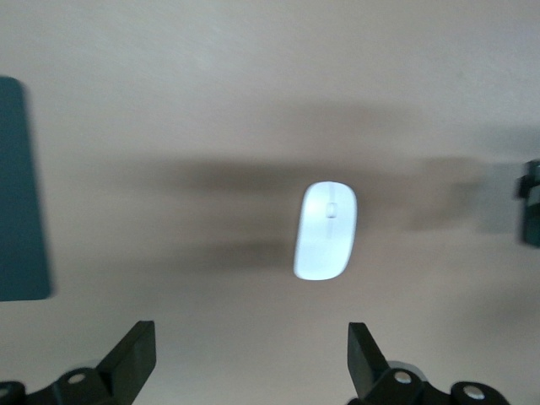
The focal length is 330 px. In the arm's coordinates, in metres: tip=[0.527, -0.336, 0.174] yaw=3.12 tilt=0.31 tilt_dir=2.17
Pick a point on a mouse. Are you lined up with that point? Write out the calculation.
Mouse: at (326, 227)
Where the gripper would land: (229, 209)
Offset right in the picture ≈ 0.096 m
Offset up in the picture ≈ -0.020 m
Picture right, in the arm's axes = (cos(yaw), sin(yaw)) = (cos(3.12), sin(3.12)) = (-1.000, 0.022)
Picture up, in the arm's axes = (-sin(yaw), cos(yaw)) = (-0.022, -1.000)
Move = offset right · picture right + offset up · picture up = 0.096 · (-1.000, 0.022) + (-0.020) · (-0.022, -1.000) = (-0.096, 0.022) m
New position = tip + move = (0.527, -0.336) + (-0.096, 0.022) = (0.431, -0.314) m
Length of the move = √((-0.096)² + 0.022²) = 0.098 m
Lined up (within 0.02 m)? 0.098 ≥ 0.02, so no
